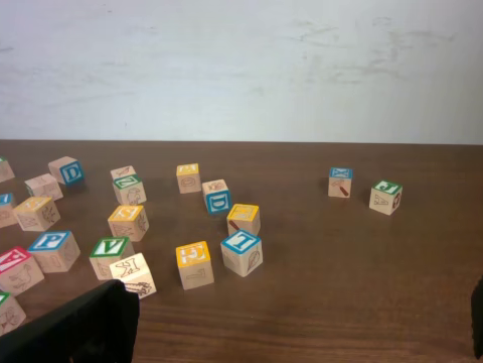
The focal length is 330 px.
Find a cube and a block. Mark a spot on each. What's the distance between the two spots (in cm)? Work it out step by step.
Cube: pixel (193, 253), depth ~ 32.0 cm
Block: pixel (243, 255), depth ~ 31.9 cm
Difference across the image ~ 4.9 cm
Depth difference = 32.0 - 31.9 = 0.1 cm
Distance = sqrt(difference across the image**2 + depth difference**2) = sqrt(4.9**2 + 0.1**2) = 4.9 cm
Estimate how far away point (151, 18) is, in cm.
54.3
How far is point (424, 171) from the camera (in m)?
0.529
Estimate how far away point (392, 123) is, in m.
0.612
